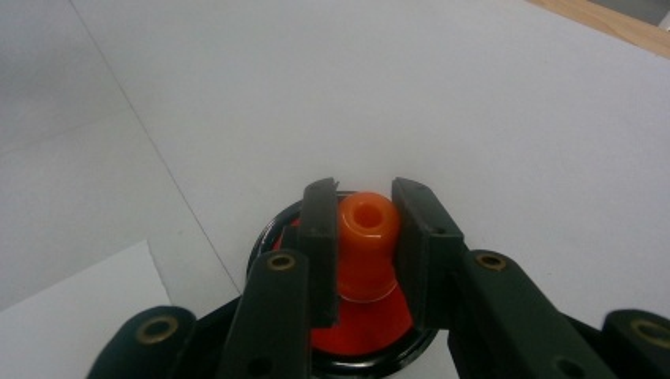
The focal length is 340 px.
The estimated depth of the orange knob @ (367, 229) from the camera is 0.09 metres.
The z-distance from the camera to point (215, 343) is 0.06 metres.
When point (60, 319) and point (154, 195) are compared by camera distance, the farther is point (154, 195).
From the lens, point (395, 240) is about 0.09 metres away.
